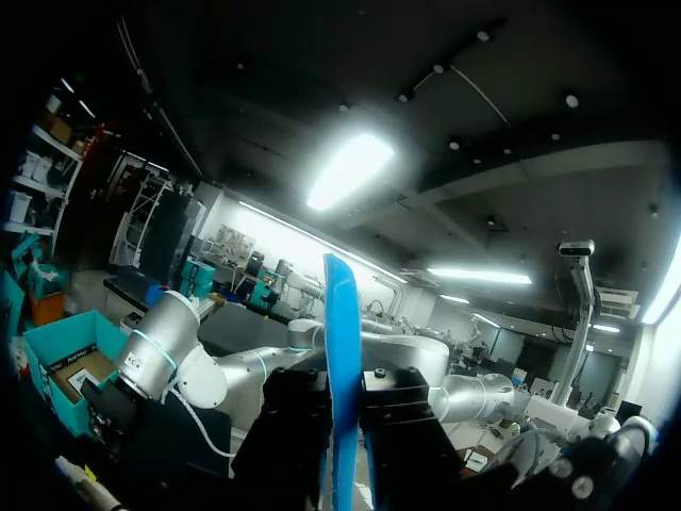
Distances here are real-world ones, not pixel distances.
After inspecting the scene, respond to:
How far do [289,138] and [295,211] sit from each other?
2.26 meters

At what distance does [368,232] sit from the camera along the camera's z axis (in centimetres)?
530.9

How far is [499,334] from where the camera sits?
5175 mm

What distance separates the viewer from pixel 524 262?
309.4 cm

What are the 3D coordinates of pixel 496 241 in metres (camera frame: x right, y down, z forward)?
(2.307, -0.389, 3.083)

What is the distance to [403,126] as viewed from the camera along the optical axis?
1880 millimetres

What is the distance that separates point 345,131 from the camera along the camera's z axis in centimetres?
228.6

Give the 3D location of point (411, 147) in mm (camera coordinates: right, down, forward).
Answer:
(628, -1267, 2129)

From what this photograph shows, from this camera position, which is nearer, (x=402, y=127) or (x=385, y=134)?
(x=402, y=127)

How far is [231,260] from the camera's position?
502.2 cm

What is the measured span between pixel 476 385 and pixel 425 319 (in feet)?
18.29

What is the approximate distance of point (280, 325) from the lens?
2130 millimetres

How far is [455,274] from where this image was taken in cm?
346.9

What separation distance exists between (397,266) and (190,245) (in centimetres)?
481.3

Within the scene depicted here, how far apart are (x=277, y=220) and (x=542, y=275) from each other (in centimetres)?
598.8

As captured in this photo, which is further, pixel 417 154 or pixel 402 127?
pixel 417 154

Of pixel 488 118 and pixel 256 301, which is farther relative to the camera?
pixel 256 301

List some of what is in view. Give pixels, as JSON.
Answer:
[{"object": "insole", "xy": [342, 374]}]
